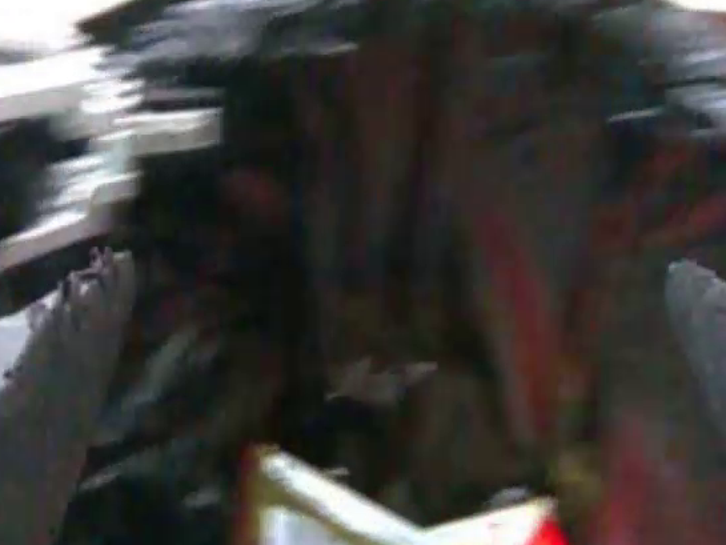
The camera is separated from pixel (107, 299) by 0.110 m.
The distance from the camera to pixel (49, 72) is 0.223 m.
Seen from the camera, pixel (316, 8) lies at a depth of 0.236 m.
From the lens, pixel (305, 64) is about 0.249 m away.
